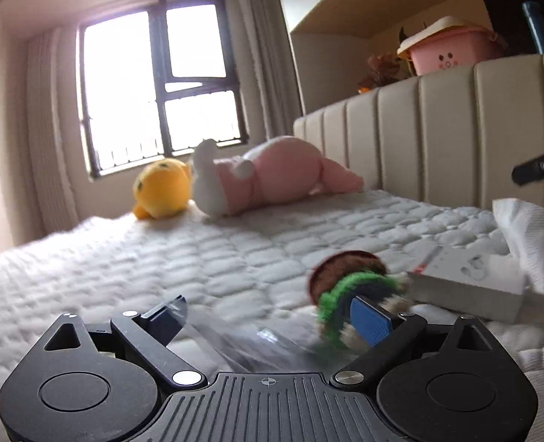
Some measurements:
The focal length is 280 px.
<question>Is the headboard seen at (x=433, y=134) in excess of 43 centimeters from the lens? True or false?</question>
<answer>True</answer>
<question>what is distance of the surface at (x=424, y=341) to the camera
Report lengths in centimetres. Tell me briefly.</question>
<answer>Roughly 8 centimeters.</answer>
<question>Okay, the surface at (x=123, y=292) versus the surface at (x=314, y=241): which one's closer to the camera? Tell me briefly.</question>
<answer>That would be the surface at (x=123, y=292).</answer>
<question>how far behind the surface at (x=324, y=188), depth-wise, is the surface at (x=155, y=45)? Report lengths in centimetres. Tell me briefly.</question>
<answer>It's 91 centimeters deeper.</answer>
<question>At what distance from the camera does the surface at (x=188, y=43) appear? Report lengths in centimetres. Tell me briefly.</question>
<answer>About 186 centimeters from the camera.</answer>
<question>I'd like to know the distance between the surface at (x=123, y=292) and the headboard seen at (x=433, y=134). Report lengths in centimetres. Tell me briefly.</question>
<answer>About 74 centimeters, straight-line.</answer>
